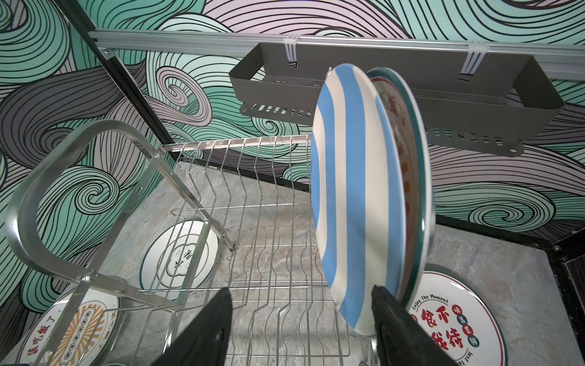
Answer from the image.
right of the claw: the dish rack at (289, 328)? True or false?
false
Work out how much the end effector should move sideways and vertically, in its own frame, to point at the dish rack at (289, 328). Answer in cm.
You'd move 2.1 centimeters left and 37.2 centimeters down.
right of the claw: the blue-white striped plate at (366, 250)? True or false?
true
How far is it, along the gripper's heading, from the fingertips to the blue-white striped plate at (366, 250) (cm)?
Around 3.6 centimeters forward.
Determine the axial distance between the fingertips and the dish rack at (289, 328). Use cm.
Approximately 19.6 centimeters.
